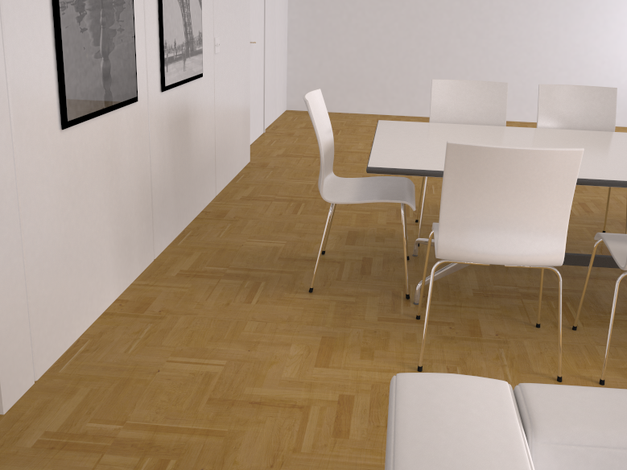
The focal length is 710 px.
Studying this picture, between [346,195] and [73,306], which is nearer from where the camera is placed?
[73,306]

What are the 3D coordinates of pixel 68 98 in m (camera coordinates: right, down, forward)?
(-0.93, -0.52, 2.73)

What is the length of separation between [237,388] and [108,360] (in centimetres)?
56

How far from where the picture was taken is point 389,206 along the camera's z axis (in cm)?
498

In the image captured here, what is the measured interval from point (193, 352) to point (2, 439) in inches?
30.8

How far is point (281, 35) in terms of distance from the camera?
27.1 ft

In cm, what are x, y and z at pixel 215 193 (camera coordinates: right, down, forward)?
(-69, -30, 509)

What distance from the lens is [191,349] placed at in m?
2.95

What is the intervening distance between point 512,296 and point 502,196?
1.12 meters

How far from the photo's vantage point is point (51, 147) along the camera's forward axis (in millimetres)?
2667

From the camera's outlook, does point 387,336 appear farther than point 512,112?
No

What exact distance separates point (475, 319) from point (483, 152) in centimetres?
107

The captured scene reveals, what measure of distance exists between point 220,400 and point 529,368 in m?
1.22

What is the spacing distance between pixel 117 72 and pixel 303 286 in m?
1.34

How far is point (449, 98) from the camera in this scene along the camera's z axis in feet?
14.4

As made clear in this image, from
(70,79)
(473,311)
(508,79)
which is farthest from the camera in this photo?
(508,79)

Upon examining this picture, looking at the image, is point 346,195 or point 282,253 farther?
point 282,253

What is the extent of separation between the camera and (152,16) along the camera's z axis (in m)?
3.60

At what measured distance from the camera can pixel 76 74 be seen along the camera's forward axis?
110 inches

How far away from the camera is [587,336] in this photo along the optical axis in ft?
10.2

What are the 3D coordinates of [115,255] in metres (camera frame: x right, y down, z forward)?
(-0.91, 0.09, 3.36)

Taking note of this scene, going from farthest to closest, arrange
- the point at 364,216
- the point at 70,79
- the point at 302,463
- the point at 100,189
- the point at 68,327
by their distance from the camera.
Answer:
1. the point at 364,216
2. the point at 100,189
3. the point at 68,327
4. the point at 70,79
5. the point at 302,463

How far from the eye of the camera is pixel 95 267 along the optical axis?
314cm
